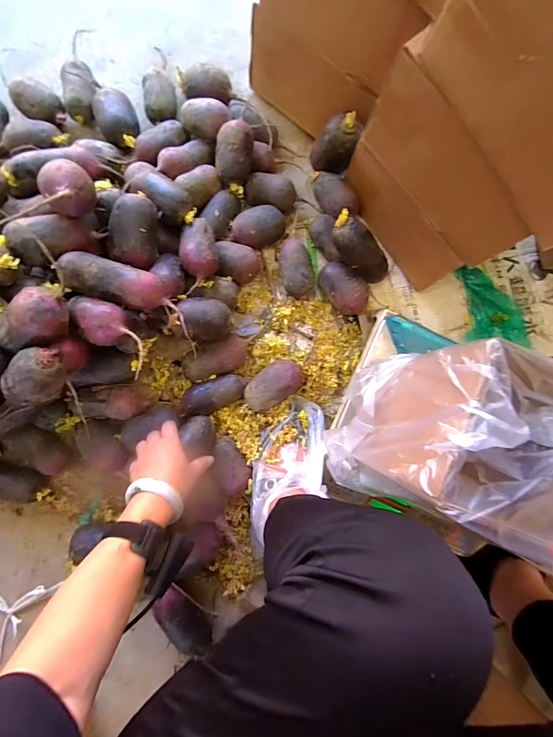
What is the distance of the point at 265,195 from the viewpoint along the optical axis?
61.9 centimetres

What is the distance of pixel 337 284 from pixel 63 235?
41.8 cm

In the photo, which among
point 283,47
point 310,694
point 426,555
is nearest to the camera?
point 310,694

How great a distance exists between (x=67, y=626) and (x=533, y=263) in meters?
0.902

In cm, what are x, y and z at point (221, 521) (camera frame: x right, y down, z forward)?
(-8.6, 24.1, 55.2)

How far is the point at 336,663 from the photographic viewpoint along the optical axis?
0.191 metres

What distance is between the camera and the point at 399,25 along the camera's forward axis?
0.446m

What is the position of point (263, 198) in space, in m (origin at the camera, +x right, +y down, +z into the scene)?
(-0.023, -0.303, 0.623)

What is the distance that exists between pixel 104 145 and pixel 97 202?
0.146 meters

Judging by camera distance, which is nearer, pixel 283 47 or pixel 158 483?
pixel 158 483

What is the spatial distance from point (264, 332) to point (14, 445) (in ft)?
1.416

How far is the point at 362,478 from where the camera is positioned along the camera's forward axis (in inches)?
16.93

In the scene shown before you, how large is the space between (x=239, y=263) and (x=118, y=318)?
22.0 centimetres

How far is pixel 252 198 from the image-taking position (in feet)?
2.057

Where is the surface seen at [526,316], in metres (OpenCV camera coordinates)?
(0.490, -0.102, 0.686)

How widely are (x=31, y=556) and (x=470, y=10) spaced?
0.894m

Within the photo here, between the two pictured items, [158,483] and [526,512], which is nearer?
[526,512]

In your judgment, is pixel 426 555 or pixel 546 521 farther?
pixel 546 521

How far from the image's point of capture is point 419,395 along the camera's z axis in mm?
370

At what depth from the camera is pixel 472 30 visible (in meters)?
0.322

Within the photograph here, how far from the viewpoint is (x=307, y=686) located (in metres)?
0.194

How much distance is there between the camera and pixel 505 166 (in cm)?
37.4

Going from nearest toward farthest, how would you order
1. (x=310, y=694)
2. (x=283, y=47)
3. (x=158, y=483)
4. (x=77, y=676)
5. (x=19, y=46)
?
(x=310, y=694) < (x=77, y=676) < (x=158, y=483) < (x=283, y=47) < (x=19, y=46)
